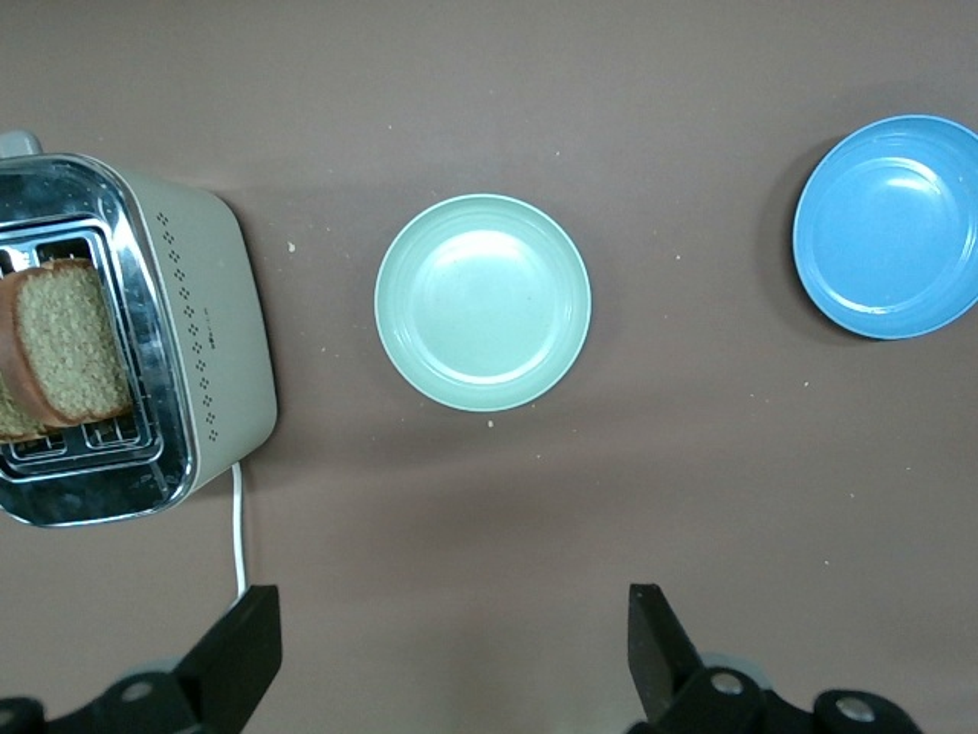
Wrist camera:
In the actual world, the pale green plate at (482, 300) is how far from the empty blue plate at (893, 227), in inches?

approximately 15.2 inches

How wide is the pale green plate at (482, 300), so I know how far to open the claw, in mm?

approximately 199 millimeters

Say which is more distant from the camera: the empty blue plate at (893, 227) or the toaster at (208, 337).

the empty blue plate

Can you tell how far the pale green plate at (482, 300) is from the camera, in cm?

approximately 56.1 centimeters

